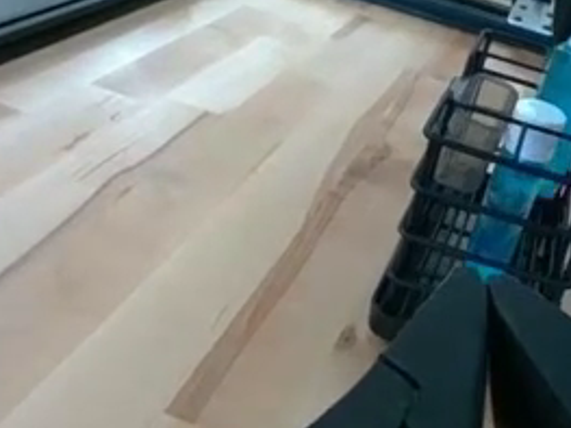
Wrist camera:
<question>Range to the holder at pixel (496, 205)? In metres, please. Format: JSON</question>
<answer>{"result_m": 0.306}</answer>
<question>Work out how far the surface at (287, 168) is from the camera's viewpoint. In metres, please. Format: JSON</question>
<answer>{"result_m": 0.429}</answer>
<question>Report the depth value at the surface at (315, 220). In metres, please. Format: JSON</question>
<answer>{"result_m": 0.389}</answer>
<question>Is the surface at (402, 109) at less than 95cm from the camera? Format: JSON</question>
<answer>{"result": true}</answer>
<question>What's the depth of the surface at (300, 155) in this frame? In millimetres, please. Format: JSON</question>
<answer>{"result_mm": 442}</answer>
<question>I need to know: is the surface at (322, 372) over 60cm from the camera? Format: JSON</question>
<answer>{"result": false}</answer>
